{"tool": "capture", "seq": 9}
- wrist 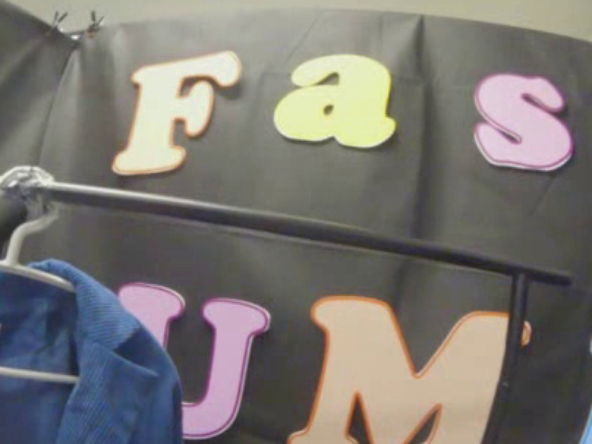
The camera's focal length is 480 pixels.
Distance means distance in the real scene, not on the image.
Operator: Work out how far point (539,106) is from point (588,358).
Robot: approx. 52.7 cm
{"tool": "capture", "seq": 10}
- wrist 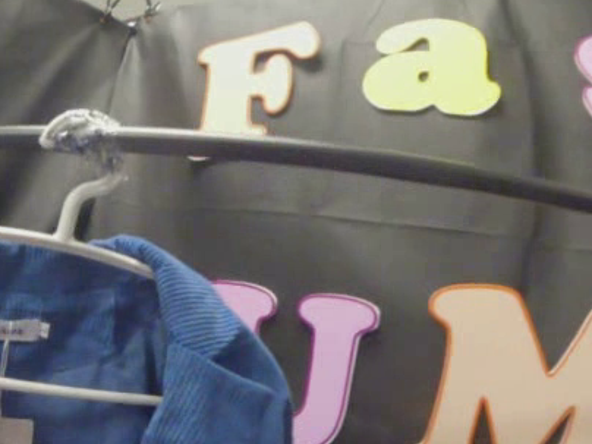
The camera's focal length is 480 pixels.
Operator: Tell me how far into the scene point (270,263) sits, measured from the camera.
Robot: approx. 72.9 cm
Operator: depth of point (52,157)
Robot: approx. 83.1 cm
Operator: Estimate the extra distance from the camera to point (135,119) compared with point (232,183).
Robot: approx. 16.2 cm
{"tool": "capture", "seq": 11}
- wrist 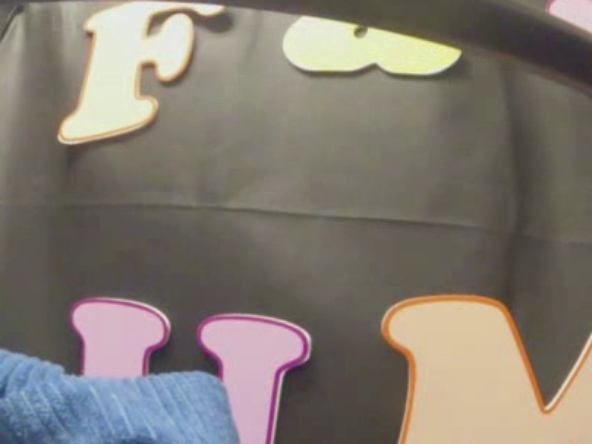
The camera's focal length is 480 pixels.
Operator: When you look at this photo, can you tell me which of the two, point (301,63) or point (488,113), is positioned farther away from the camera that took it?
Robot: point (301,63)
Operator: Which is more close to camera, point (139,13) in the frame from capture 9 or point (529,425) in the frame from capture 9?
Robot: point (529,425) in the frame from capture 9
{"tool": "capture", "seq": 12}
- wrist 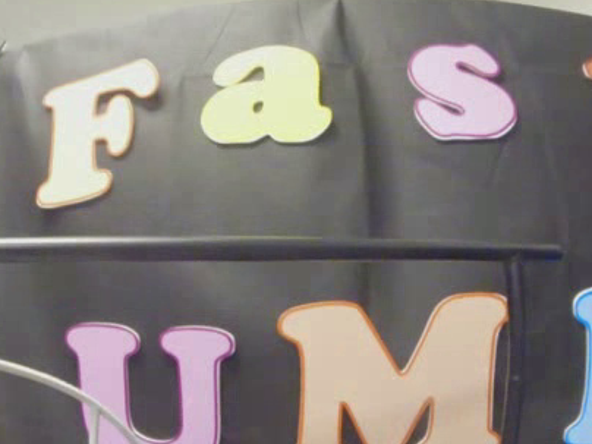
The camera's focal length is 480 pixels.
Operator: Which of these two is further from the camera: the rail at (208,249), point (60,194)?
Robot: point (60,194)
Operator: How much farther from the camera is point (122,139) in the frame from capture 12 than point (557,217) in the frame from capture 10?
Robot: 23.3 cm
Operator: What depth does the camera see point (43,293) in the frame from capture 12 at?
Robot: approx. 73.8 cm
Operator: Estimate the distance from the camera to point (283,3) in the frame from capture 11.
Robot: approx. 7.7 cm
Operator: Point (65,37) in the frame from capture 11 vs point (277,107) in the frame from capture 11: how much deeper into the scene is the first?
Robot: approx. 17.2 cm
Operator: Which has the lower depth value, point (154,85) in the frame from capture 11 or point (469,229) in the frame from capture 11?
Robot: point (469,229) in the frame from capture 11
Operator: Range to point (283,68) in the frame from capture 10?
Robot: approx. 87.7 cm
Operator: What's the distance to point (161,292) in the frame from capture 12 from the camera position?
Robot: approx. 71.7 cm
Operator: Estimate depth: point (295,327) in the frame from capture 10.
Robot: approx. 67.4 cm
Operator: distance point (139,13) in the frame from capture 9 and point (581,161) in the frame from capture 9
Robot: approx. 120.5 cm
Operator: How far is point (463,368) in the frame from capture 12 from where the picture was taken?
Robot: approx. 63.3 cm
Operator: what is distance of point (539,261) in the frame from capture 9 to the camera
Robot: approx. 71.1 cm
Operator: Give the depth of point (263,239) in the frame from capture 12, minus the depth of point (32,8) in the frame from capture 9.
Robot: -80.7 cm
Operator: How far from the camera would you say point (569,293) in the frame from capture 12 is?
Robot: approx. 66.2 cm
